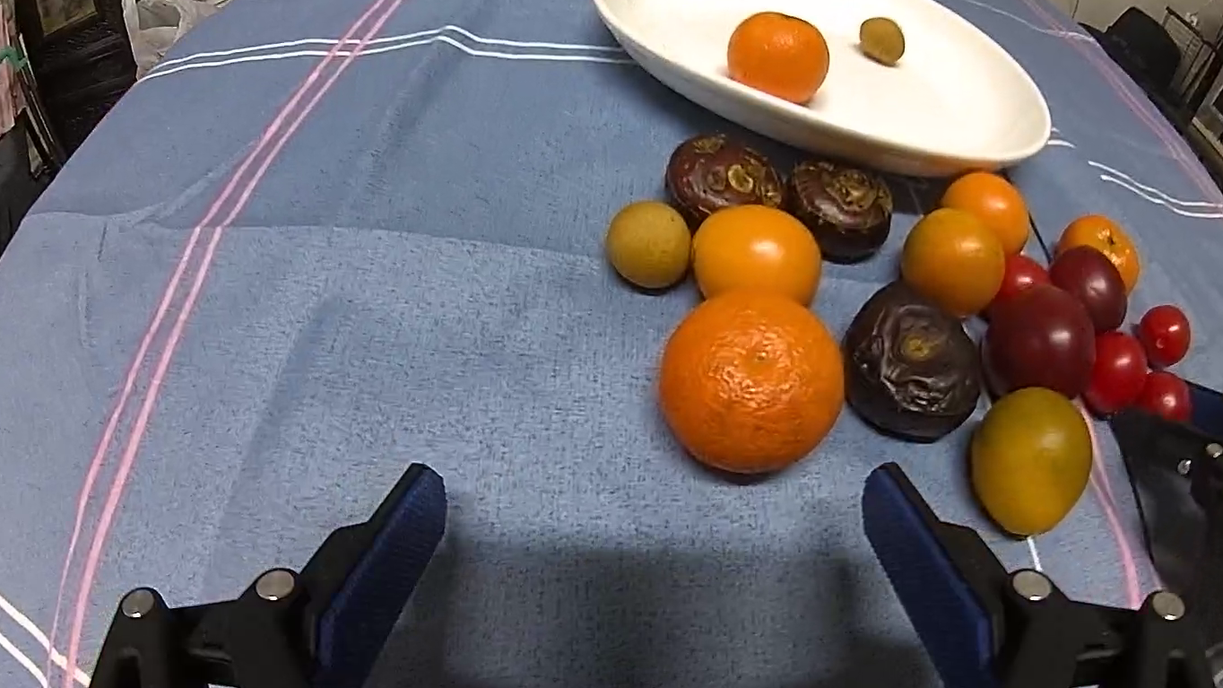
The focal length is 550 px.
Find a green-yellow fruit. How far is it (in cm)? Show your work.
Position in the image: (648, 239)
Edges: (648, 201), (648, 289)
Size in pixels = 289 - 201 = 88 px
Physical size: about 2.6 cm
Depth = focal length * physical size / size in pixels = 550 * 2.6 / 88 = 16.2 cm
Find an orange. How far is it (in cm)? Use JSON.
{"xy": [752, 373], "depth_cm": 11.7}
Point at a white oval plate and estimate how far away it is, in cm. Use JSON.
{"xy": [957, 106], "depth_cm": 26.2}
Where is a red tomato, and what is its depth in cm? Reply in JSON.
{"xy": [1121, 369], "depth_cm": 14.5}
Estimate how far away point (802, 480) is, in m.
0.136
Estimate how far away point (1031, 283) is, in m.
0.163
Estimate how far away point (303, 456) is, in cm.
12.2
